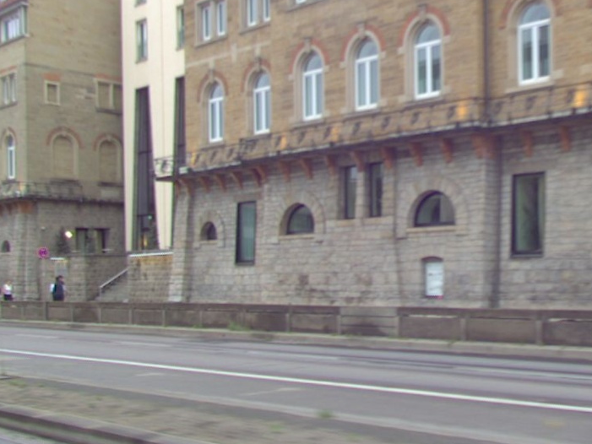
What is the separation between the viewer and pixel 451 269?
24.1 meters

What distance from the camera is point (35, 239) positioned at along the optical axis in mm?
46300

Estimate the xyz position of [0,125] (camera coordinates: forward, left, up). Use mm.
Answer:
(49006, 15935, 5058)

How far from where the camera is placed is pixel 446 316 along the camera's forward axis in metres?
20.1

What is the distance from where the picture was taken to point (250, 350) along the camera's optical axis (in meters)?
21.9

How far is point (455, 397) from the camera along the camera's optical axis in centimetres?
1149

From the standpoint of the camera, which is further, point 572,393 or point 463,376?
point 463,376

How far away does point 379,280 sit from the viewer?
26.0 meters

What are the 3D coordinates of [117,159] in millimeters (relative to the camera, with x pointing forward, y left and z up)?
(50282, 9964, 3441)

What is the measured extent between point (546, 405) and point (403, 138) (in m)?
15.9

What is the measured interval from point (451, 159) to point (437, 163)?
57cm

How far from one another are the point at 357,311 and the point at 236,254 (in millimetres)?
11189

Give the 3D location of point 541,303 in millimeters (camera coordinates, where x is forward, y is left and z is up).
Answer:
(22348, -6741, -2147)

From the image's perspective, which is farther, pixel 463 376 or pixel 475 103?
pixel 475 103

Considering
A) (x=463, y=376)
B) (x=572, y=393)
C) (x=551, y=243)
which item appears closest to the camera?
(x=572, y=393)

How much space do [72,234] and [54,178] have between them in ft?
10.2

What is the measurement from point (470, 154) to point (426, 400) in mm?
14001

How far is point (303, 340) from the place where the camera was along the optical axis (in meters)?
23.3

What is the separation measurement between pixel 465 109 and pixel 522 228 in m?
3.75

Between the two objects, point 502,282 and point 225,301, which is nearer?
point 502,282

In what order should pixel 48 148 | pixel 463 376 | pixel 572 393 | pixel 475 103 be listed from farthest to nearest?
pixel 48 148, pixel 475 103, pixel 463 376, pixel 572 393

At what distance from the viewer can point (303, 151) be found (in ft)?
96.7

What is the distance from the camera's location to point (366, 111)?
2762 centimetres
